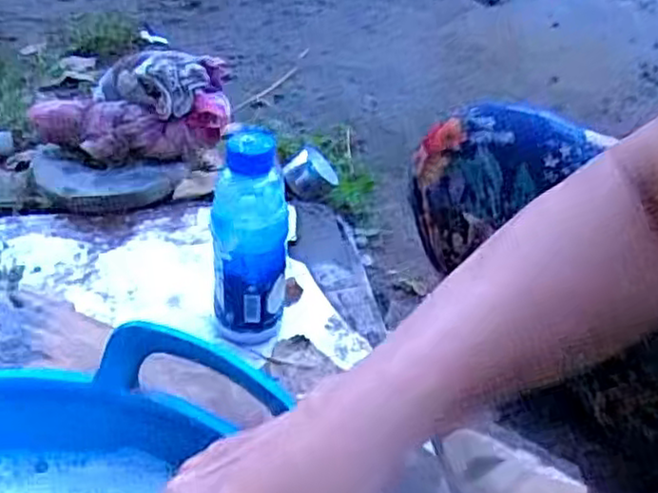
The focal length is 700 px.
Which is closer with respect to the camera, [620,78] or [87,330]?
[87,330]

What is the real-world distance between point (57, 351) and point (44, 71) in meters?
0.875

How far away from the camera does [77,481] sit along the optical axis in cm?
41.3

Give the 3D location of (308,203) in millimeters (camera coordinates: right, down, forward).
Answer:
(-29, -57, 940)

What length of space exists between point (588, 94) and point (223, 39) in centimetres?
74.3

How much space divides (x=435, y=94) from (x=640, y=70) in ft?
1.476

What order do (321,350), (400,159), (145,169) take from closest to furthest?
(321,350) → (145,169) → (400,159)

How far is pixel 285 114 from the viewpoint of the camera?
120.7 cm

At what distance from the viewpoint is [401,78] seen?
4.558 ft

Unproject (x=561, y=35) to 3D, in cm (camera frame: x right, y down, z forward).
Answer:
(50.9, -47.0, 162.8)

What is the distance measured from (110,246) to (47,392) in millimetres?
421

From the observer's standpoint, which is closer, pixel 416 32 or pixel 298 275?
pixel 298 275

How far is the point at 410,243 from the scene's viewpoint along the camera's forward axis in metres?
0.972

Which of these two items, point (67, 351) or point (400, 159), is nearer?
point (67, 351)

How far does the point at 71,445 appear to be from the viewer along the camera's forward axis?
0.422 m

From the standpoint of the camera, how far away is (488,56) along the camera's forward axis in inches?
58.90

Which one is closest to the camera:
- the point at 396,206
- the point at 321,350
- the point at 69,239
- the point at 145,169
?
the point at 321,350

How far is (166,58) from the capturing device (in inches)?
34.00

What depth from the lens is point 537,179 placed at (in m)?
0.449

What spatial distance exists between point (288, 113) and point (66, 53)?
0.497m

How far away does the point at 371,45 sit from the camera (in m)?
1.513

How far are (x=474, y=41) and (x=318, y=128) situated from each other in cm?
54.7

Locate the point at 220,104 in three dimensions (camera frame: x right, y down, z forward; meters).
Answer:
(-0.138, -0.180, 0.874)
